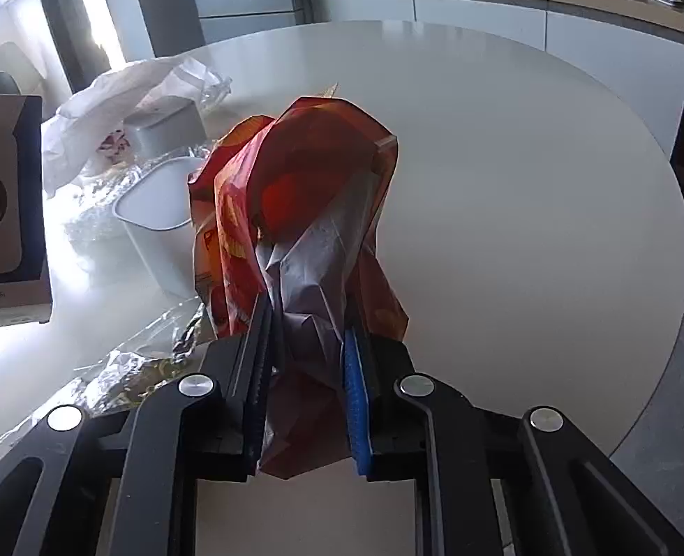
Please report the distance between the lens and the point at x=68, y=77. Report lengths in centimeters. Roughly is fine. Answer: 158
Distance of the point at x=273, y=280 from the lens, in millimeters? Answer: 113
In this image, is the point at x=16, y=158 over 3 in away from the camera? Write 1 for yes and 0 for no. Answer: 1
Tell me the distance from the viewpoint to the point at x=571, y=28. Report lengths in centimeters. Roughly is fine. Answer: 79
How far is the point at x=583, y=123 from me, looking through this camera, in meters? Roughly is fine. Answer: 0.32
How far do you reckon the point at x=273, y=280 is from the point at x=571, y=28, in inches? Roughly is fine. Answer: 41
